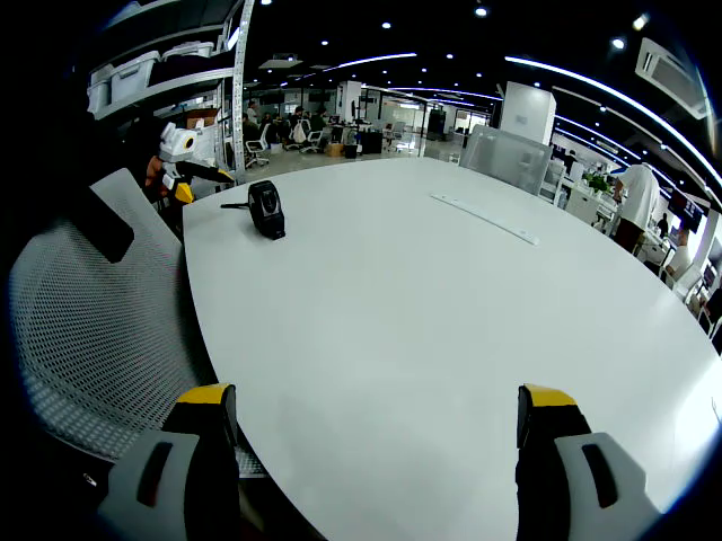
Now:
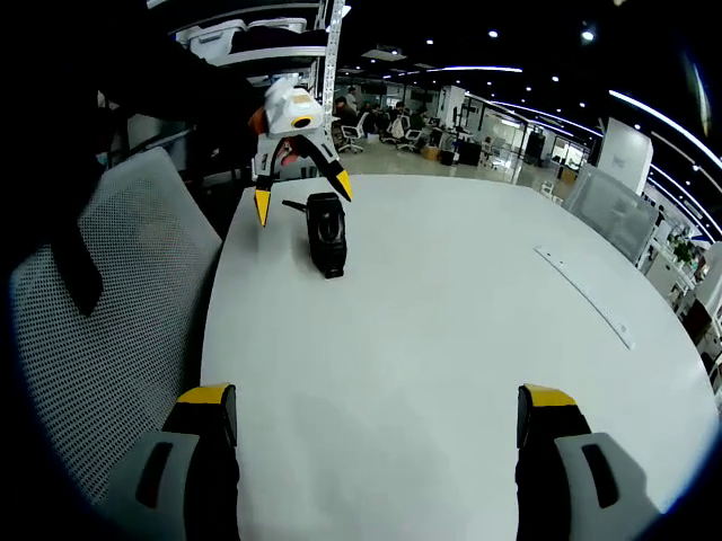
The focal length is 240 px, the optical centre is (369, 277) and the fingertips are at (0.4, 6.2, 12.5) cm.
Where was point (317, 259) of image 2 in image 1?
[264, 229]
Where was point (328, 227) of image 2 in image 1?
[269, 201]
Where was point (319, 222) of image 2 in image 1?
[262, 199]
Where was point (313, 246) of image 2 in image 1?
[259, 221]
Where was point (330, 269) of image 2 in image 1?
[276, 232]
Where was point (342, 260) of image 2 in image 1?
[282, 225]
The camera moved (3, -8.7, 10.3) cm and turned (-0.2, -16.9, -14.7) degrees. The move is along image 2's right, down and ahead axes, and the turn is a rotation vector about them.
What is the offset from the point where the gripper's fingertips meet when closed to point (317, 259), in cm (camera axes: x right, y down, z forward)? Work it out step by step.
Same point in image 1: (264, 229)
Lens distortion: too large to triangulate
Depth by eye ≈ 30.5 cm
Right of the camera ≈ -6.8 cm
Down from the camera ≈ -2.2 cm
From the fingertips = (right, down, depth) − fingertips = (-6.8, -2.2, 30.5) − (0.4, 6.2, 12.5) = (-7.2, -8.4, 18.0) cm
Is that point where the fingertips would close? no
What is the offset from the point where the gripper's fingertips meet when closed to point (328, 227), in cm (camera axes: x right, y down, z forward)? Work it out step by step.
Same point in image 1: (269, 201)
Lens distortion: too large to triangulate
Depth by eye ≈ 29.4 cm
Right of the camera ≈ -5.1 cm
Down from the camera ≈ -6.3 cm
From the fingertips = (right, down, depth) − fingertips = (-5.1, -6.3, 29.4) − (0.4, 6.2, 12.5) = (-5.5, -12.5, 16.9) cm
Is that point where the fingertips would close? no
